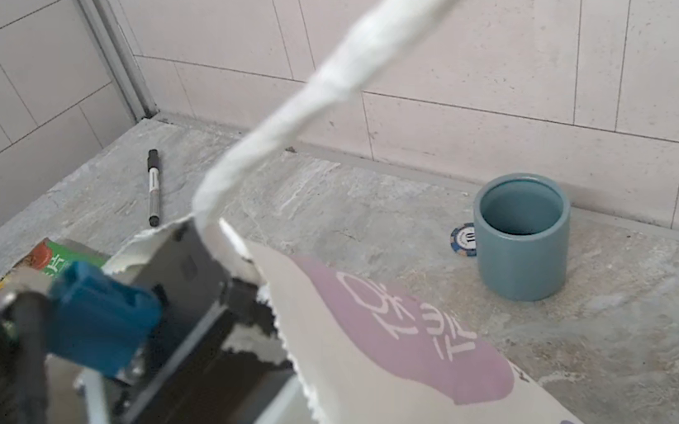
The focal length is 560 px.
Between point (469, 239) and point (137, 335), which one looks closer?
point (137, 335)

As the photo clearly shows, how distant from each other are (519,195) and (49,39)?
2.104 feet

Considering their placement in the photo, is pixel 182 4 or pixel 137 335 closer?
pixel 137 335

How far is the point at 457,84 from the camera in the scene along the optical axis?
54.8 centimetres

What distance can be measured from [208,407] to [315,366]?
0.96 inches

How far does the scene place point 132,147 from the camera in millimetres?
777

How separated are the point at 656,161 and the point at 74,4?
29.14 inches

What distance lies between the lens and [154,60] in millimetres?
812

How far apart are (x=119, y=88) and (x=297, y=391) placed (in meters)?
0.83

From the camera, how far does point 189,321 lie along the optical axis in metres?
0.11

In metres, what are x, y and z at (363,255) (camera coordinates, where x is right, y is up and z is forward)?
(0.025, -0.039, 0.539)

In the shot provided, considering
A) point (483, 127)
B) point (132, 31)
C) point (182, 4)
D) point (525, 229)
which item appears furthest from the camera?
point (132, 31)

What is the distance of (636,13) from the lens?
407mm

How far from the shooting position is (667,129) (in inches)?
17.64

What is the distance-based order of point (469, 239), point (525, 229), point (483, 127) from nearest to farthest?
1. point (525, 229)
2. point (469, 239)
3. point (483, 127)

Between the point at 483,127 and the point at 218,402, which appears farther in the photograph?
the point at 483,127

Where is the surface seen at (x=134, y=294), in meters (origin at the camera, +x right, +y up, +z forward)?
(-0.037, -0.014, 0.107)

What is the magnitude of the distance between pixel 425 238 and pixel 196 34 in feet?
1.33

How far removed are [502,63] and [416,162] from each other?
0.565 feet

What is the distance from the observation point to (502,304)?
45.9cm

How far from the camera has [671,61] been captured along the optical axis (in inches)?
16.30

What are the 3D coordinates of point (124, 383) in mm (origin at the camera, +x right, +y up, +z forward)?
(-38, -29, 107)

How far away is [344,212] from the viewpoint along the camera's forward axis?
1.936 ft
